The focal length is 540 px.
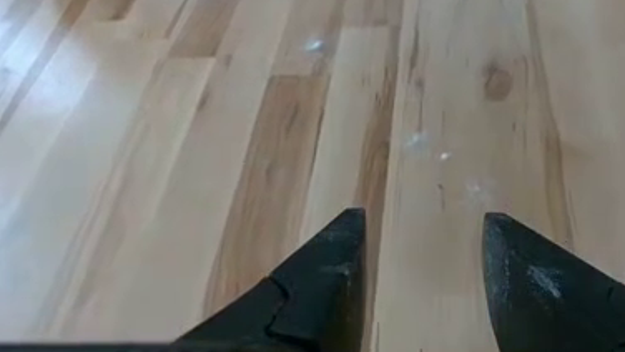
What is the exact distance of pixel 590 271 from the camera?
76mm

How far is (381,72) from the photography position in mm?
353

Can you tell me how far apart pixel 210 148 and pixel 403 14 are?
168 millimetres

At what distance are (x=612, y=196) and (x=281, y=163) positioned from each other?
0.186 m

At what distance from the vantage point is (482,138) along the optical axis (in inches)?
12.00

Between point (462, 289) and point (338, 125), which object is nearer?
point (462, 289)

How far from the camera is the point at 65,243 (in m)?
0.323

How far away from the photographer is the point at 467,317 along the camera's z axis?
24.8 cm

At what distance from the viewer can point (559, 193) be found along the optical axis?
0.274 m

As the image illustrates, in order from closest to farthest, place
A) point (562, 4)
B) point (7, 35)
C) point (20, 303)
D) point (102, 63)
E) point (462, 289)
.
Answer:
point (462, 289) < point (20, 303) < point (562, 4) < point (102, 63) < point (7, 35)

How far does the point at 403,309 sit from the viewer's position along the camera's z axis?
0.258 m

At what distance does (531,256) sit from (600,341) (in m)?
0.024

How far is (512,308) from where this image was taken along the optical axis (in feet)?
0.284

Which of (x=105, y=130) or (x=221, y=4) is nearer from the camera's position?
(x=105, y=130)

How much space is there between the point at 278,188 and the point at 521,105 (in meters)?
0.154

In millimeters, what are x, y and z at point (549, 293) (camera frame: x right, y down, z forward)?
(33, 16, 71)

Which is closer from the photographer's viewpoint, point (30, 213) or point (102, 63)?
point (30, 213)

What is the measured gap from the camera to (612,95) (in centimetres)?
30.3

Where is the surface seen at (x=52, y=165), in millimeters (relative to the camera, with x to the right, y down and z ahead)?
(-162, -7, 362)

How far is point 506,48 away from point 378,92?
9.2 cm

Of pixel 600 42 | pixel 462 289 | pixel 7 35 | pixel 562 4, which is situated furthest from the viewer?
pixel 7 35

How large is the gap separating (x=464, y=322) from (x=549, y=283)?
0.187m

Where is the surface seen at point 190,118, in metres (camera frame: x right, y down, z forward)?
(-0.078, -0.038, 0.362)
